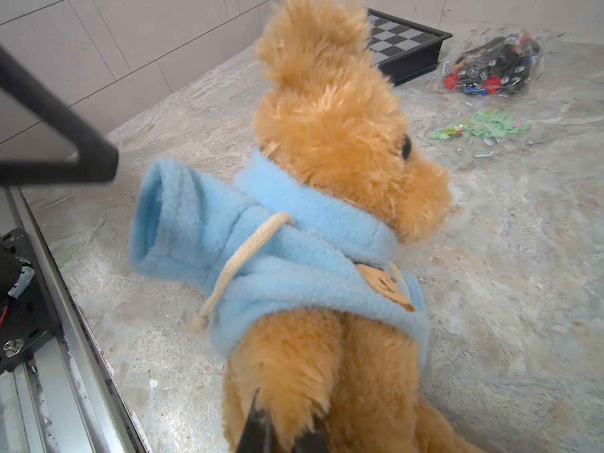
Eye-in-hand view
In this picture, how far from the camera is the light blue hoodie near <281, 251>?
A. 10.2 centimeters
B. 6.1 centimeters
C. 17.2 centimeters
A.
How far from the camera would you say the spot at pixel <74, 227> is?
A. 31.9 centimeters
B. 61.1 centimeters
A.
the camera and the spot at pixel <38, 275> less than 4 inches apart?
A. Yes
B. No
B.
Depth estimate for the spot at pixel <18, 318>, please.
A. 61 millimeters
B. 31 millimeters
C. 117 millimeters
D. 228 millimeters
D.
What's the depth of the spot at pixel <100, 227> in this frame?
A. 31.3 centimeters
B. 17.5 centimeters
A.
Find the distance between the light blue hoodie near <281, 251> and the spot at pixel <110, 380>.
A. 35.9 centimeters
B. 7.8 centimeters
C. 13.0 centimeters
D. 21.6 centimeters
D.
